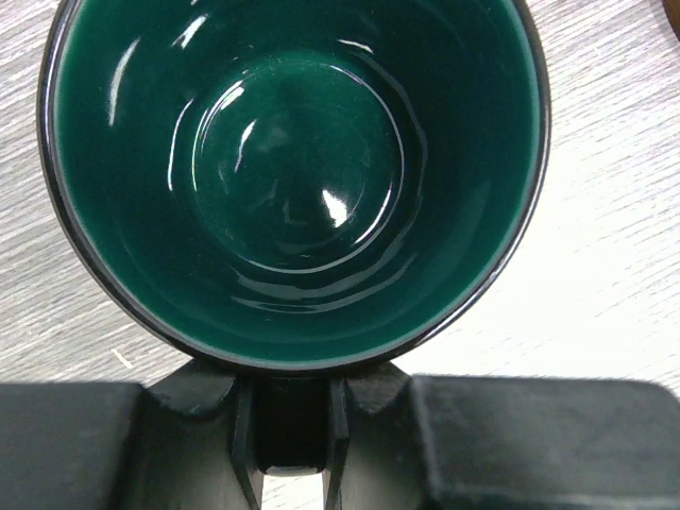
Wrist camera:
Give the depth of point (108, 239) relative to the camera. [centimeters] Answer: 8.8cm
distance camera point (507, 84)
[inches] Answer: 3.9in
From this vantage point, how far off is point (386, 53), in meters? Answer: 0.130m
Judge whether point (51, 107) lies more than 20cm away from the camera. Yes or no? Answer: no
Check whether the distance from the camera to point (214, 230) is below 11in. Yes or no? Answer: yes
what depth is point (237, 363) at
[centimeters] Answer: 8.3cm
